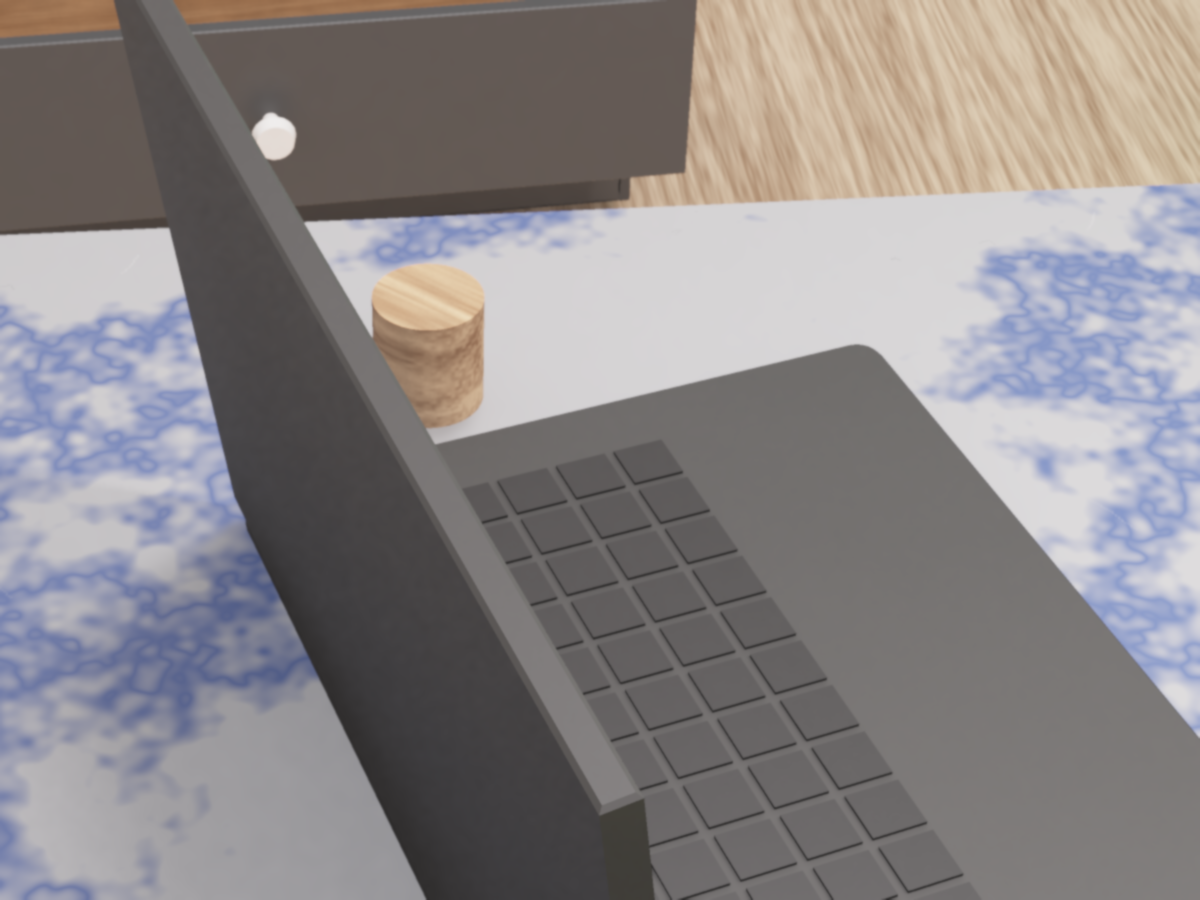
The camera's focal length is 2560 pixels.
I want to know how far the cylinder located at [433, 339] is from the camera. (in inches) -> 31 in
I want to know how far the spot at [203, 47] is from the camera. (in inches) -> 63 in
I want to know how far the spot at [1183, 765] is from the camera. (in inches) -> 27 in
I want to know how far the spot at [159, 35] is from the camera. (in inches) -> 23 in
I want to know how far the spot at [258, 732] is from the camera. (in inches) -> 28 in
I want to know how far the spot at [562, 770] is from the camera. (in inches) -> 17 in
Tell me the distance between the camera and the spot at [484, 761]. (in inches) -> 20 in
